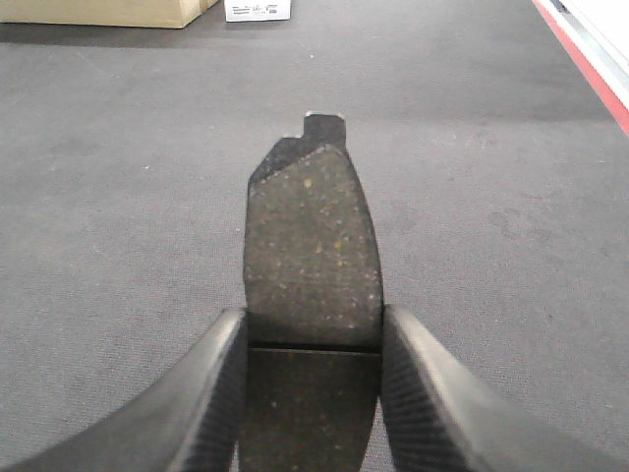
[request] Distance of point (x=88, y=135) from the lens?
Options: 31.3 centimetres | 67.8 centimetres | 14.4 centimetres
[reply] 67.8 centimetres
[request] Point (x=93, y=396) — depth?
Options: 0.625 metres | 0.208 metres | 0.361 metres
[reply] 0.361 metres
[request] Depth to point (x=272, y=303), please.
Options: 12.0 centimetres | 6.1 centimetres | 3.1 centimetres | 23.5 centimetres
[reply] 12.0 centimetres
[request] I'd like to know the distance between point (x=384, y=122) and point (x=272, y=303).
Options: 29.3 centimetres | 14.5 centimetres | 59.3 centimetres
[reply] 59.3 centimetres
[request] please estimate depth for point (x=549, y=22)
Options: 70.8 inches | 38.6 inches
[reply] 38.6 inches
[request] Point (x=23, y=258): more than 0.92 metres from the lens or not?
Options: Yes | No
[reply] No
